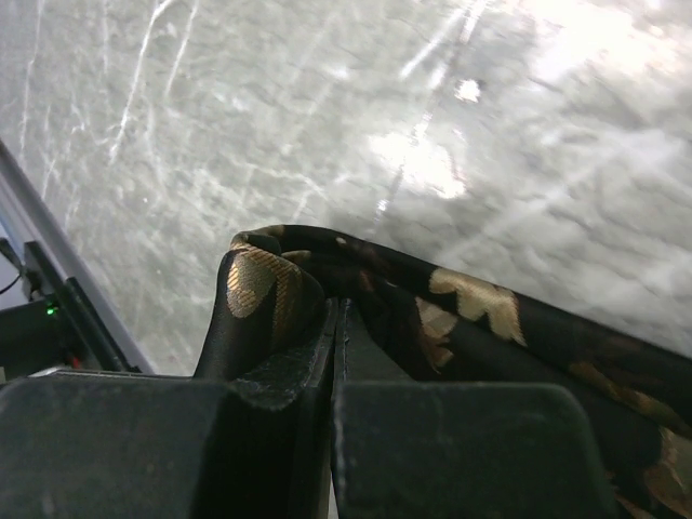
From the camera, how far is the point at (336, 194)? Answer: Depth: 15.4 centimeters.
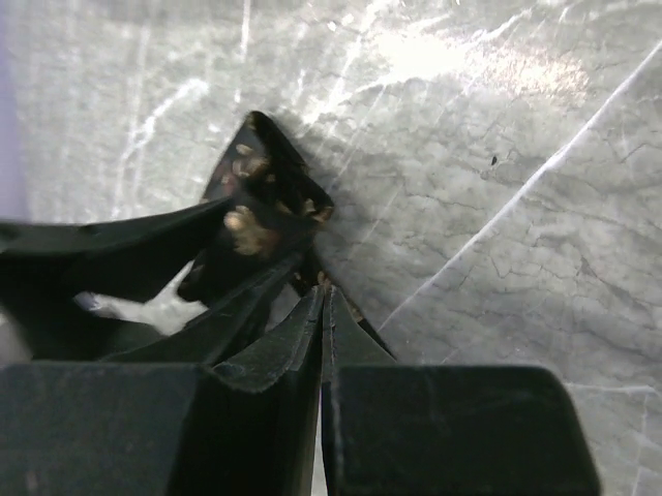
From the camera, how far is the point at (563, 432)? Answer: Depth: 3.0 centimeters.
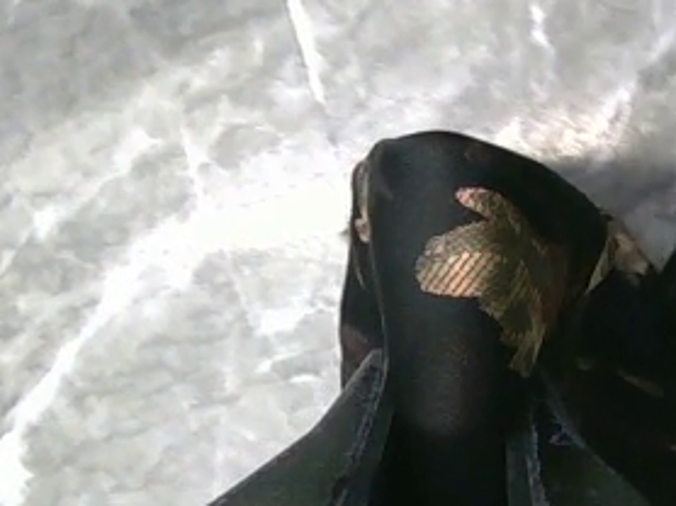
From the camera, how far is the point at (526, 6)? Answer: Depth: 19.9 centimeters.
